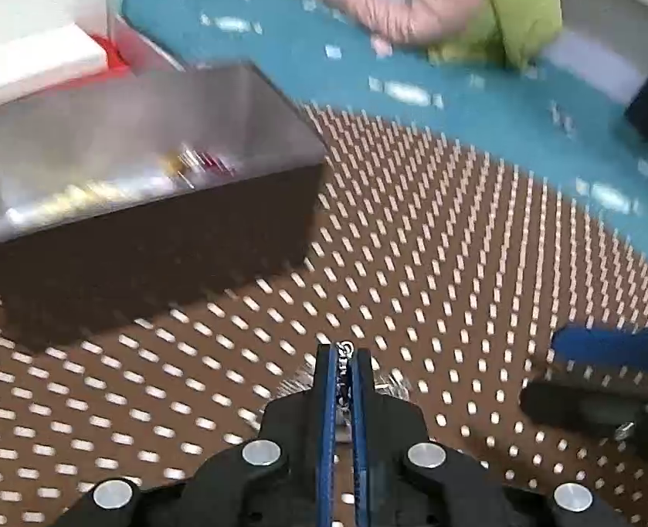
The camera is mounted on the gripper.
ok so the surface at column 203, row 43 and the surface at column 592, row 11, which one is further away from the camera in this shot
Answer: The surface at column 592, row 11
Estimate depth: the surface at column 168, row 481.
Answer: ~151 millimeters
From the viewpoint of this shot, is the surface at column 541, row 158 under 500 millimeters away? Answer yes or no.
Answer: No
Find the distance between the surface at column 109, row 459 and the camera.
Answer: ~151 millimeters
